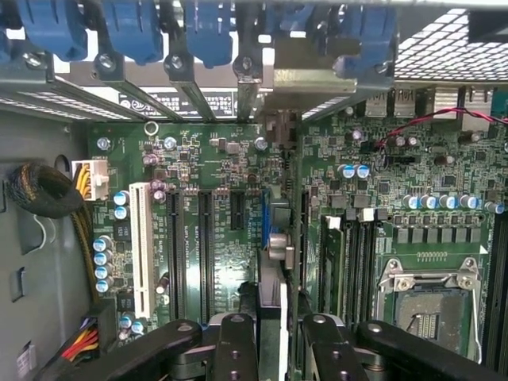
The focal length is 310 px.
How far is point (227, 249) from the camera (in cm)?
20.9
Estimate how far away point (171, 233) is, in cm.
20.5
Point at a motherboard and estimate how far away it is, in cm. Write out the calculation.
Pixel: (392, 218)
Endpoints: (93, 221), (491, 242)
Size in pixels = √((491 - 93)² + (242 - 221)²) = 399 px
True size ≈ 27.3 cm
Distance = focal length × true size / size in pixels = 310 × 27.3 / 399 = 21.2 cm
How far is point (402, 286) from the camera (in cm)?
21.4
